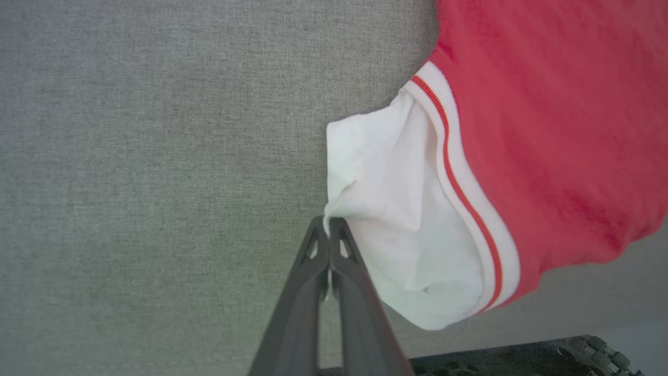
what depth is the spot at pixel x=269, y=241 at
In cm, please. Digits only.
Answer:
13.2
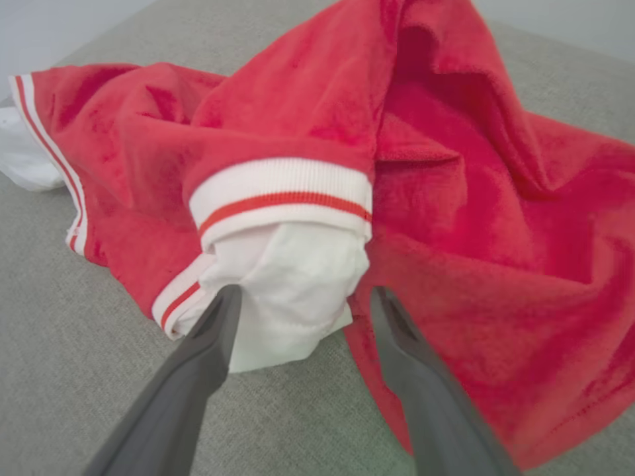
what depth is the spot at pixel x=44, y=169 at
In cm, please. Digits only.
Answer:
22.3
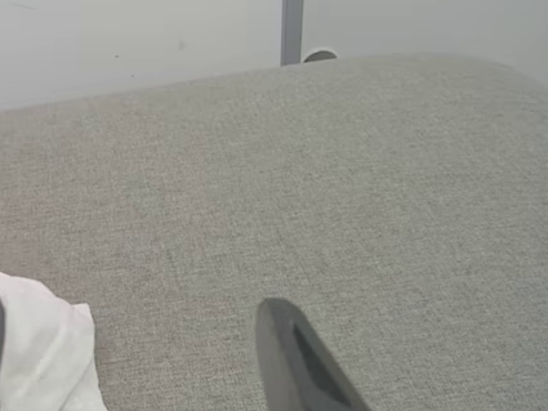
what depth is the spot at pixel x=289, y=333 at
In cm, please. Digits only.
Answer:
10.2
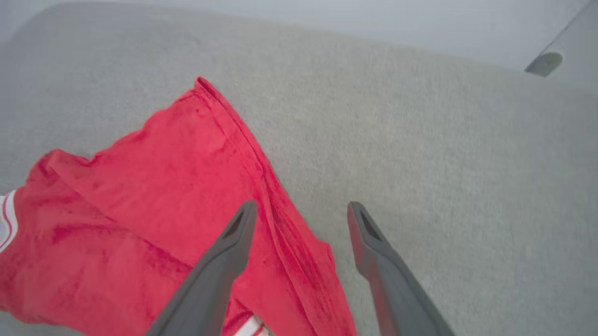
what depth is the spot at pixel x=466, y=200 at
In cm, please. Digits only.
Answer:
21.9
